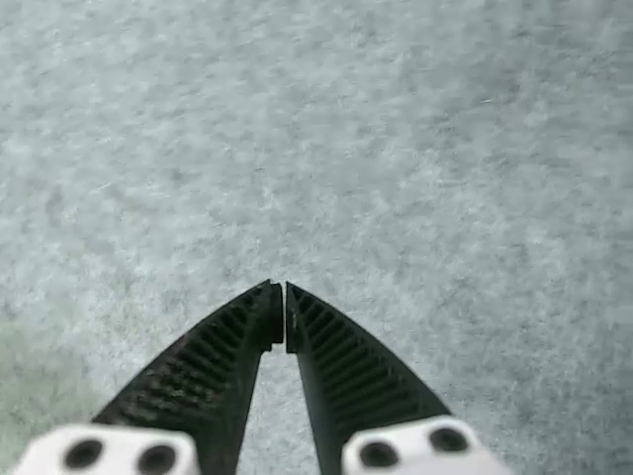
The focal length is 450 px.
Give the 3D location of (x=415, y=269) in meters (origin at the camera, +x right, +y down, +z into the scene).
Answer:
(0.053, 0.019, 0.228)

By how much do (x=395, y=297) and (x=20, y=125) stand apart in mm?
230

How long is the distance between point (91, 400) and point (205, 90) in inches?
7.79

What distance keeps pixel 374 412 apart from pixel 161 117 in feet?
0.68

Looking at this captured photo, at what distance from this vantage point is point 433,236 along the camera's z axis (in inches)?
8.75

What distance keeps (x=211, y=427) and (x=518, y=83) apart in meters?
0.21

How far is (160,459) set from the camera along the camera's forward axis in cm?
7.3

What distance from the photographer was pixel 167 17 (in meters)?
0.24

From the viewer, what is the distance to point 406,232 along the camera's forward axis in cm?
22.4

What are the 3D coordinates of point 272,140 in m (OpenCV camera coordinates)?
(-0.019, -0.046, 0.226)

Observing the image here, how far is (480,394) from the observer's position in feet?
0.78

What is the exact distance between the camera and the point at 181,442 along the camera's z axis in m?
0.07

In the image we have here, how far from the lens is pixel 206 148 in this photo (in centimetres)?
24.2

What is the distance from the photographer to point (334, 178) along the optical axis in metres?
0.22

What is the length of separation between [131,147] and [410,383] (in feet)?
0.70

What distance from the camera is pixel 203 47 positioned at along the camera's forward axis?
0.24 meters

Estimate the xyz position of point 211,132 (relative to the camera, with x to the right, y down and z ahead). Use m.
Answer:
(-0.053, -0.054, 0.241)

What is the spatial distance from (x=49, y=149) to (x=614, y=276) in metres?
0.30
